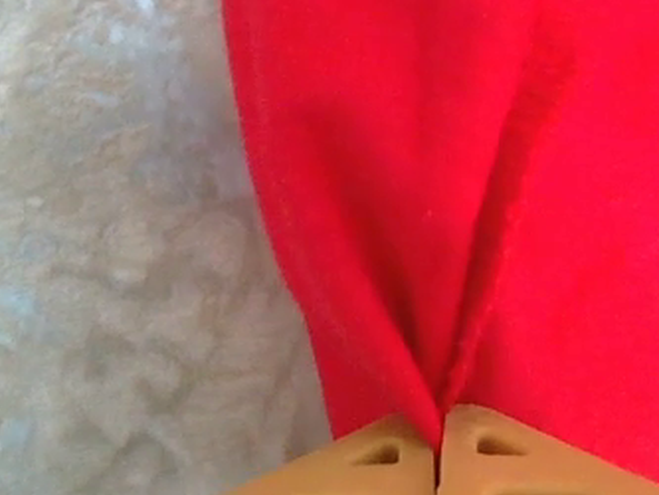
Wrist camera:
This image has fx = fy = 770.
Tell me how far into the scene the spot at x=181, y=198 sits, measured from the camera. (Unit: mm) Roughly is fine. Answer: 104
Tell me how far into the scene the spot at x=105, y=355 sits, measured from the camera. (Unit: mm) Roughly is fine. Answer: 106
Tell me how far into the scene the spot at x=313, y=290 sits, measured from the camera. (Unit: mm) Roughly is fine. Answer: 98
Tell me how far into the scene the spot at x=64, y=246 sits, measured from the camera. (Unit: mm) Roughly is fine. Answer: 103
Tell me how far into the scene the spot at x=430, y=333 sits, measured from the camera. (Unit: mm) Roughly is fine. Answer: 96
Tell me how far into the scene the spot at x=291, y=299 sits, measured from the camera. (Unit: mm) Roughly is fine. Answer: 109
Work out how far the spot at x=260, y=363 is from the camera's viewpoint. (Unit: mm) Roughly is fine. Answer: 109
